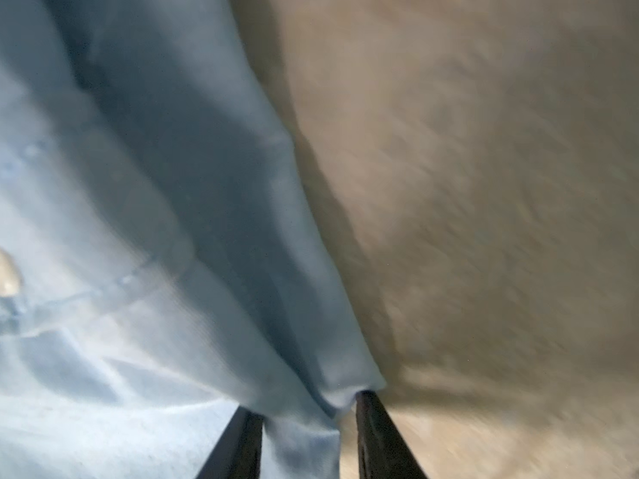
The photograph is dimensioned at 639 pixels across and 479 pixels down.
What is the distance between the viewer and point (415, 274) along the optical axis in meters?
0.073

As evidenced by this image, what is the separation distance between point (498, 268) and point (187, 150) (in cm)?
7.1

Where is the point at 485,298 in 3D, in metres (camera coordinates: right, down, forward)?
(0.040, 0.013, 0.072)

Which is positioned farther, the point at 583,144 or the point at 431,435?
the point at 431,435

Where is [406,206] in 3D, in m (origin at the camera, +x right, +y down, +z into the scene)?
(0.019, -0.007, 0.066)

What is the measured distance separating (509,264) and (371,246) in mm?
30

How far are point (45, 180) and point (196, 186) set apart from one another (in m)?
0.024

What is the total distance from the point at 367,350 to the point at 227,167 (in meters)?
0.058

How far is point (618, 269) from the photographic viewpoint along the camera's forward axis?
0.062 metres

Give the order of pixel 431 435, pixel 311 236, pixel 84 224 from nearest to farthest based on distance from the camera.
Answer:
pixel 84 224 < pixel 311 236 < pixel 431 435

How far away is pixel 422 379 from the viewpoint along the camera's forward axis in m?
0.087

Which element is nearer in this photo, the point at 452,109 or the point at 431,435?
the point at 452,109

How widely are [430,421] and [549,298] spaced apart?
0.052 m

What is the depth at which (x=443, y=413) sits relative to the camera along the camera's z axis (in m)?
0.092

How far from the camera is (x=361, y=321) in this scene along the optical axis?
8.4cm

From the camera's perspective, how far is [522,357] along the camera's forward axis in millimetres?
76

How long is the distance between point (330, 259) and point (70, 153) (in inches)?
2.18

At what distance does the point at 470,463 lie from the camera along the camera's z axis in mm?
98

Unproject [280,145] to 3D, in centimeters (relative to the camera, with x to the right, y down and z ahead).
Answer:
(-0.8, -1.8, 6.0)

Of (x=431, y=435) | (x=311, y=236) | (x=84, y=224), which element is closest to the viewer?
(x=84, y=224)

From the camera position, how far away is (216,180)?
0.060m

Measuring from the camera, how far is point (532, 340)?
0.074 metres
